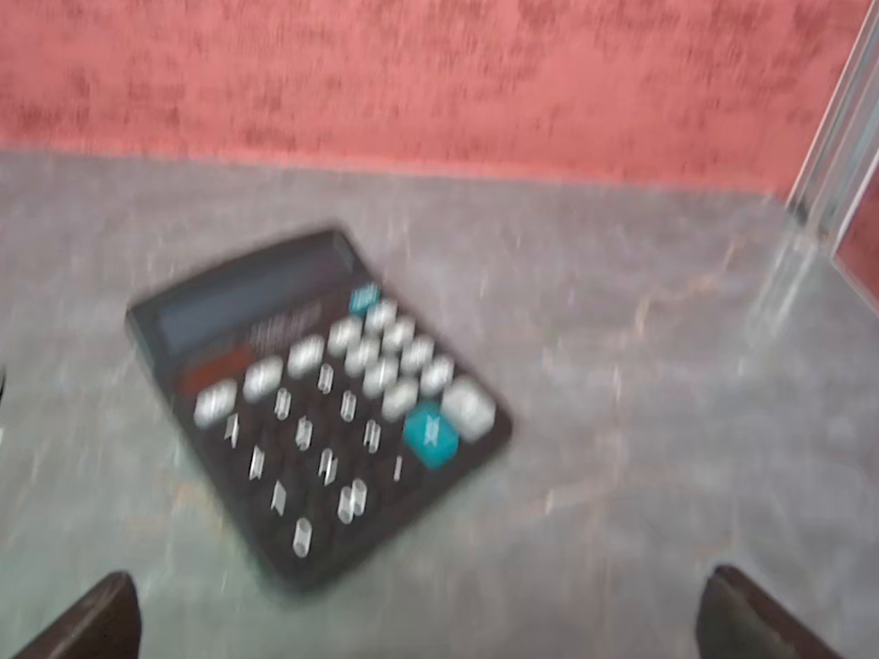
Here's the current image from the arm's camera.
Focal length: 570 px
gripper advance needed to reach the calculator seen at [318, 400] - 13.6 centimetres
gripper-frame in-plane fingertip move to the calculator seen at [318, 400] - Left: 3.8 centimetres / down: 6.8 centimetres
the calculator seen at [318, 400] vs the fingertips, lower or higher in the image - Higher
